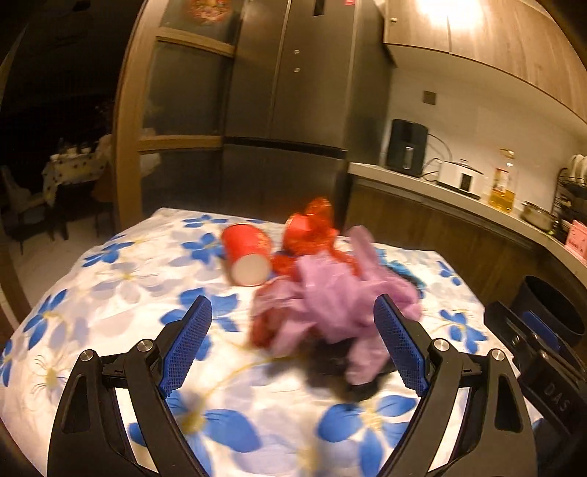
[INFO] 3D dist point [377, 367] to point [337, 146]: 81.7 cm
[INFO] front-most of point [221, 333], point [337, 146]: Point [221, 333]
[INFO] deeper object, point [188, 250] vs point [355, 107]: Point [355, 107]
